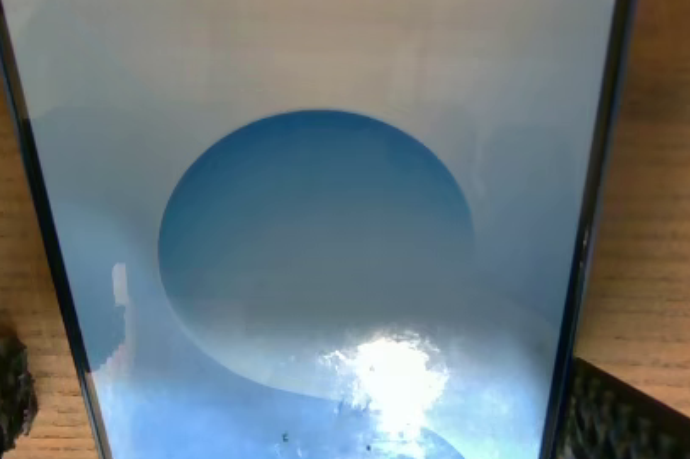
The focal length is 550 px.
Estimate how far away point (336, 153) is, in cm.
7.1
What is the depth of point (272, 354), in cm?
8.3
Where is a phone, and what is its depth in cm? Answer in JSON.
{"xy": [311, 65], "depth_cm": 6.7}
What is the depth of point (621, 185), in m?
0.082
